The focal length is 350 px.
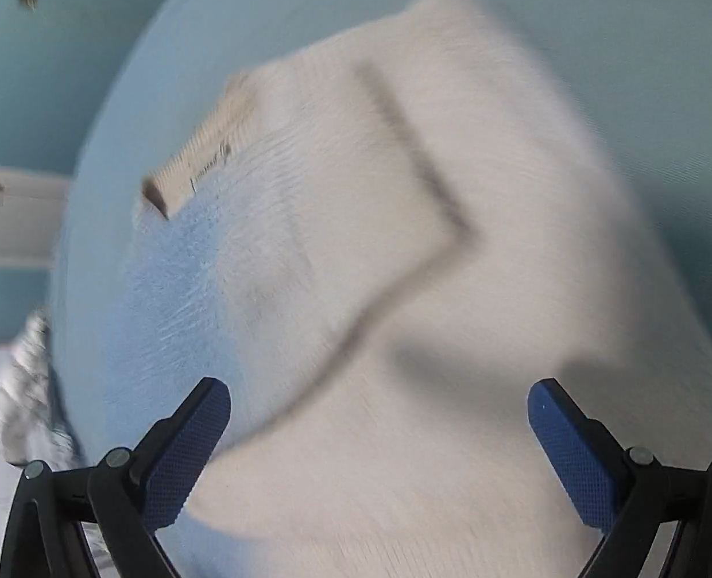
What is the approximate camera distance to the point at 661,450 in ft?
0.260

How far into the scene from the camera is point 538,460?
0.107 meters

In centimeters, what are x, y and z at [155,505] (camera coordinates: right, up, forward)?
(-4.5, -4.8, 5.9)

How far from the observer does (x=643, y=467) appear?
52mm

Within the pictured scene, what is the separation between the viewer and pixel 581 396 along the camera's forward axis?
102 millimetres

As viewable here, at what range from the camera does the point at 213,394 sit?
0.330 feet

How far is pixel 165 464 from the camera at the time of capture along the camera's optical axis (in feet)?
0.221

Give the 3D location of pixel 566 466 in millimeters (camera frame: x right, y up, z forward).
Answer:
(55, -48, 74)

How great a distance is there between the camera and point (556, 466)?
79 mm

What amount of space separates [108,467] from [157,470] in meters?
0.013

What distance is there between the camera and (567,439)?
75mm
